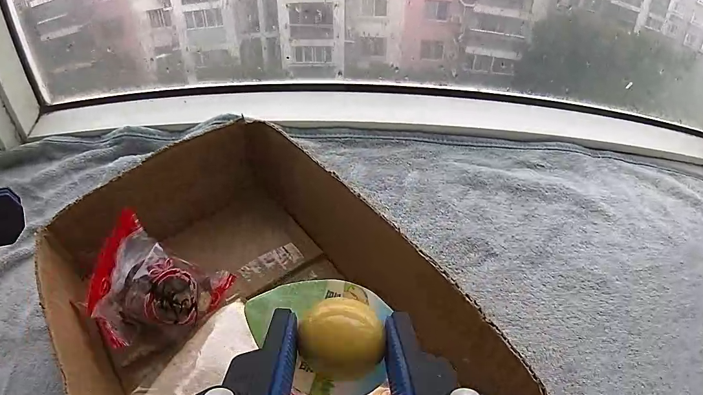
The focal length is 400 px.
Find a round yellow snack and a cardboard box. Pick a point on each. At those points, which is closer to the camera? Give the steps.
Round yellow snack: at (339, 333), depth: about 10.4 cm
Cardboard box: at (235, 196), depth: about 28.4 cm
Compare the depths: 10.4 < 28.4
Closer to the camera: round yellow snack
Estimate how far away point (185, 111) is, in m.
0.345
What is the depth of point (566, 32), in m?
0.289
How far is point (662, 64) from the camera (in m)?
0.288
